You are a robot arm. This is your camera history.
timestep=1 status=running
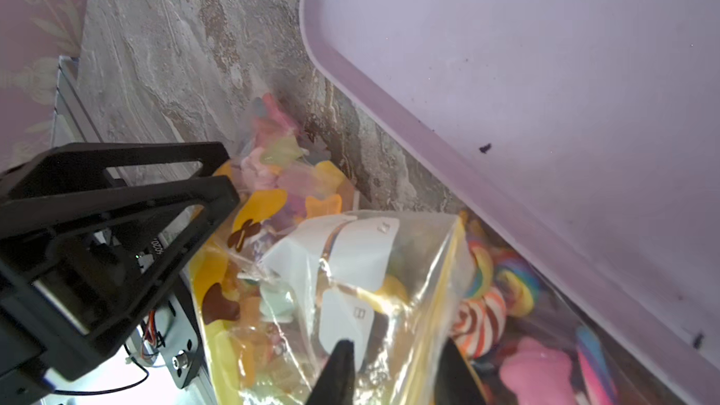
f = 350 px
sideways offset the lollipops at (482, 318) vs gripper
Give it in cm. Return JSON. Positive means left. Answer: {"left_cm": -3.3}
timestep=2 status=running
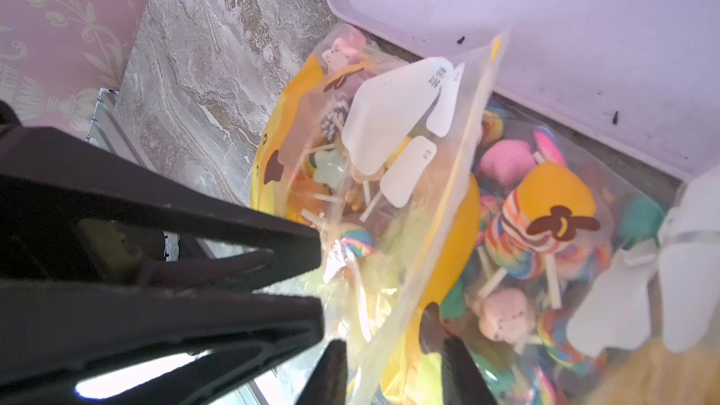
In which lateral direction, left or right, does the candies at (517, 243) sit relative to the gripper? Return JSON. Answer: {"answer": "right"}
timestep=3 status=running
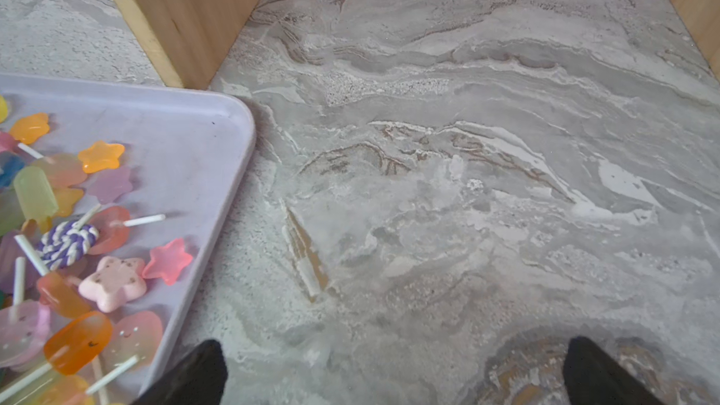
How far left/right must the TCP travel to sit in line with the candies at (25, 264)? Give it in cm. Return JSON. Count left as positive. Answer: {"left_cm": 16.3}
